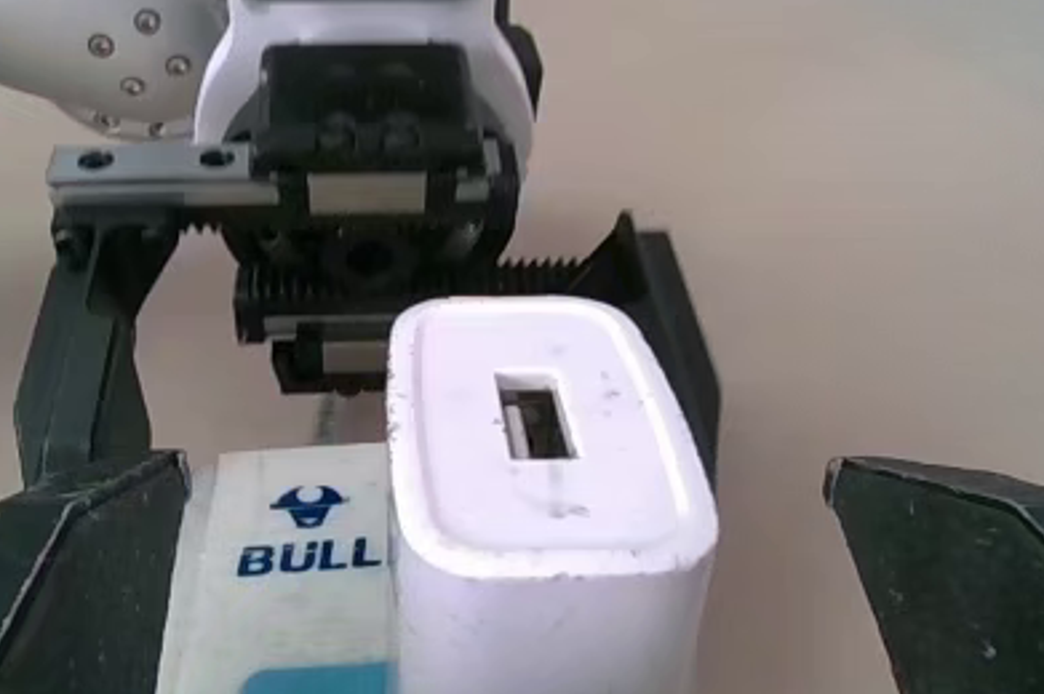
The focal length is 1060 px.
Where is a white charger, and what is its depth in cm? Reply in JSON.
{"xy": [556, 524], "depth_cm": 8.4}
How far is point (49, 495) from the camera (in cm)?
7.8
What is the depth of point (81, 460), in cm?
14.6
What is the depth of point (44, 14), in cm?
21.6
